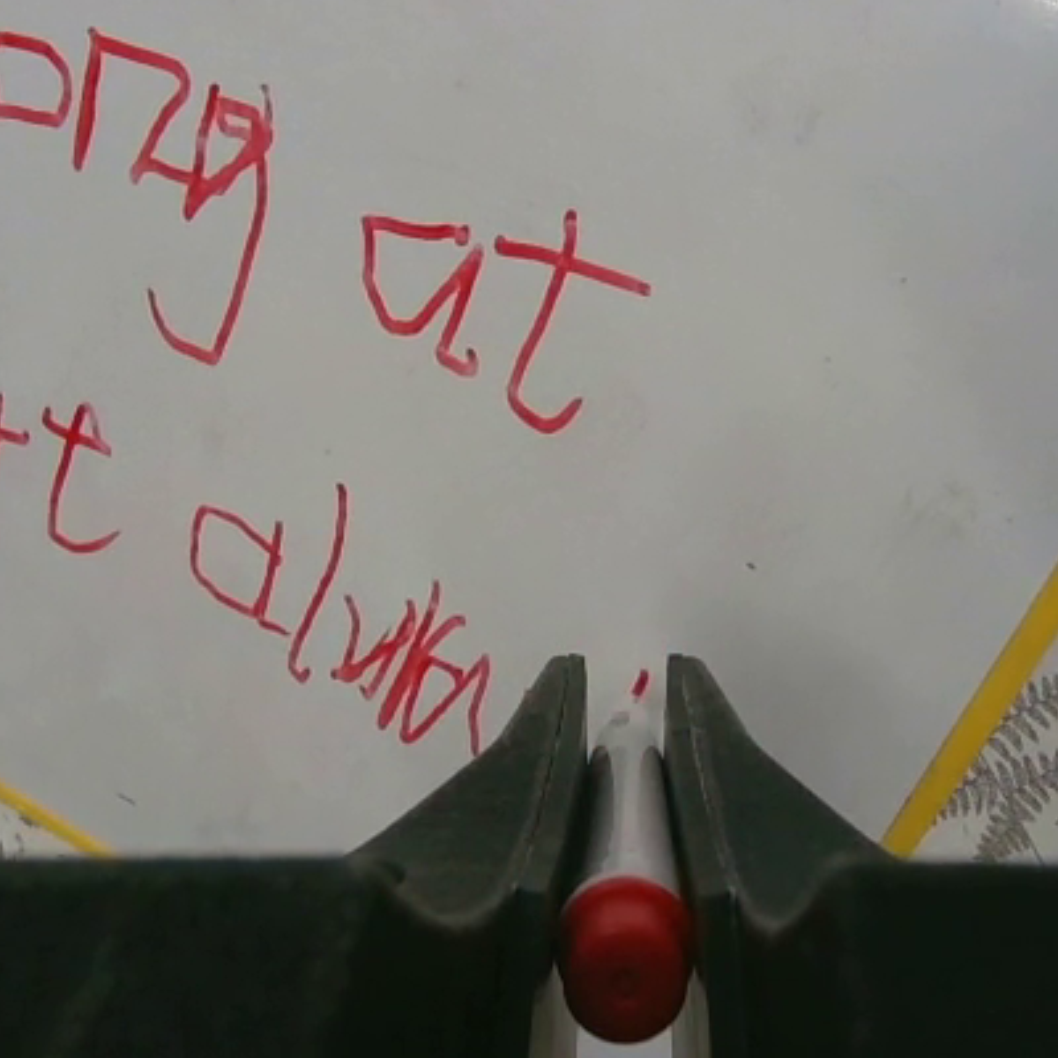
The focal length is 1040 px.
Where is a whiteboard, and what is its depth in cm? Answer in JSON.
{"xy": [477, 284], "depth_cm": 18.5}
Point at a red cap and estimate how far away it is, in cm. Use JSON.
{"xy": [625, 929], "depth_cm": 7.9}
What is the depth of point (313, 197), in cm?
19.1
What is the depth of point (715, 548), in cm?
18.6
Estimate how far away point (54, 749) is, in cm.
27.4
